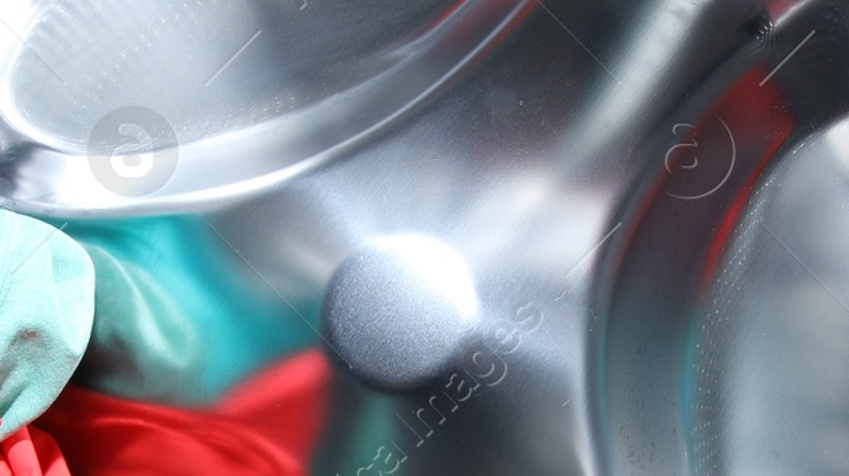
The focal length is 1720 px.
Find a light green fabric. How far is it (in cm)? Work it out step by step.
Pixel: (11, 312)
Opposite edges: (9, 211), (13, 432)
Size in pixels = sqrt((13 - 9)**2 + (432 - 211)**2) = 221 px
Actual size ~ 6.3 cm
Distance from the camera = focal length * actual size / size in pixels = 1720 * 6.3 / 221 = 49.0 cm
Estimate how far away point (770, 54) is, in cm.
56.8
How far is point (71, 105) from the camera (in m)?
0.566
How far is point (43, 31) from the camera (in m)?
0.576
